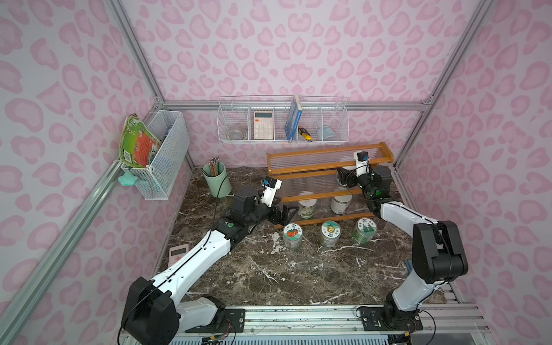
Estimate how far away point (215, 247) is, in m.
0.518
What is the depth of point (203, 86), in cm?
92.7
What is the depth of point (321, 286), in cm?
82.4
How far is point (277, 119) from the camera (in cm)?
100.4
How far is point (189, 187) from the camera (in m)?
1.161
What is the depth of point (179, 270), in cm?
45.4
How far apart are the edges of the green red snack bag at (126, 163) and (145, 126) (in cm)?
16.8
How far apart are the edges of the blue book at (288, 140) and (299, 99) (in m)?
0.181
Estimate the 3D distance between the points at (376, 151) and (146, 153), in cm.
92.2
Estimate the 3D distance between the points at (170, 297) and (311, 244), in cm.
62.1
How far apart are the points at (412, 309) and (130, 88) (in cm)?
119.4
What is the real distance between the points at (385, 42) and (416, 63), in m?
0.166
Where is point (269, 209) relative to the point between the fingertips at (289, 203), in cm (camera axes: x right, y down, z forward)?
-6.7, 0.9, -8.5
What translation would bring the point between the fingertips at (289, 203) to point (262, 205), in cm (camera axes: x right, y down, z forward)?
-8.9, -0.4, -8.2
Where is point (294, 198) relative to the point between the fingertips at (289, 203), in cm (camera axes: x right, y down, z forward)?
2.4, -1.0, 11.8
